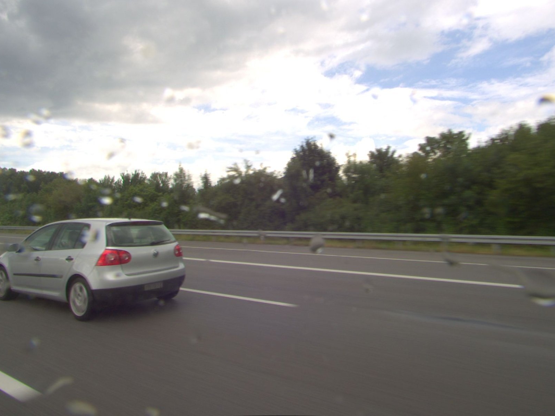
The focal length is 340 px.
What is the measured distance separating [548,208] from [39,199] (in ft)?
226

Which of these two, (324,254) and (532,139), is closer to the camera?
(324,254)

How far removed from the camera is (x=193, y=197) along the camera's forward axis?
131ft

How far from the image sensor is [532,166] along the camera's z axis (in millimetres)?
19660

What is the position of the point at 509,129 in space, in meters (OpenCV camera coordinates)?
(15.63, -5.09, 23.07)

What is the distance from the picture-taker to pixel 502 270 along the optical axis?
970 cm

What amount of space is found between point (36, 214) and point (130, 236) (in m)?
66.7

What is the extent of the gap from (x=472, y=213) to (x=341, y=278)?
65.1 ft

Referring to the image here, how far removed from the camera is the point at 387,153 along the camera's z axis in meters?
42.5

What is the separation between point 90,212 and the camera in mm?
48454

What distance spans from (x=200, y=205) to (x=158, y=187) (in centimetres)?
1792

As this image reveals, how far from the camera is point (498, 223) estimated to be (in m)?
22.2

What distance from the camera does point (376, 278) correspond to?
330 inches

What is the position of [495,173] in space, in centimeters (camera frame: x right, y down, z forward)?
(1469, -224, 2310)

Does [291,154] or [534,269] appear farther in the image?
[291,154]

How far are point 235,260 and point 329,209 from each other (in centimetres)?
1877

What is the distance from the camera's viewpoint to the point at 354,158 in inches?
1321

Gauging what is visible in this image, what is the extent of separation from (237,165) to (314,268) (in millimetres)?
28699

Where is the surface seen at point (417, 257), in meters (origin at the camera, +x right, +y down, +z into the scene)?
(5.47, 1.85, 13.35)

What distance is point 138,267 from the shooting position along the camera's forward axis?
4307 millimetres

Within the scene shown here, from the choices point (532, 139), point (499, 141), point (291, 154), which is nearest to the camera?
point (532, 139)

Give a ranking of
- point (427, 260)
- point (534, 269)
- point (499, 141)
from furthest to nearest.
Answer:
point (499, 141)
point (427, 260)
point (534, 269)
